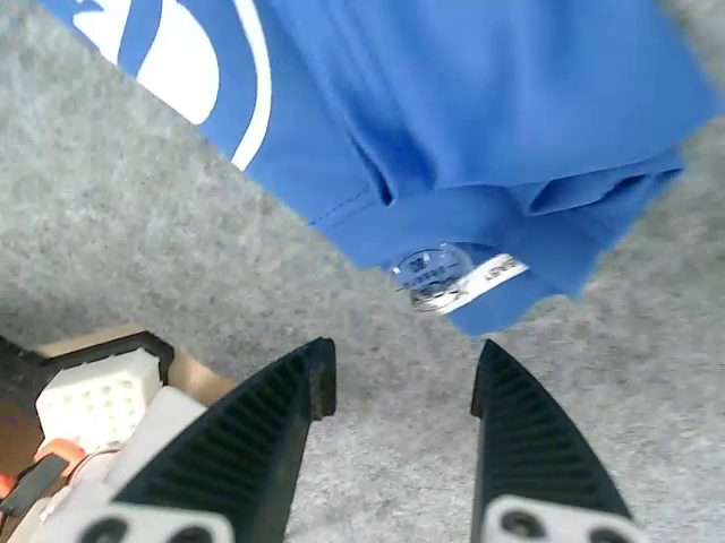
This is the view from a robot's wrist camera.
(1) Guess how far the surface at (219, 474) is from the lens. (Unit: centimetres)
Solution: around 8.5 centimetres
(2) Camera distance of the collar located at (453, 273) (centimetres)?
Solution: around 16.9 centimetres
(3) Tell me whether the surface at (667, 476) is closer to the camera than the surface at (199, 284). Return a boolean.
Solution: false
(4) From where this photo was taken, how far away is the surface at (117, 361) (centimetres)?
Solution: around 22.2 centimetres
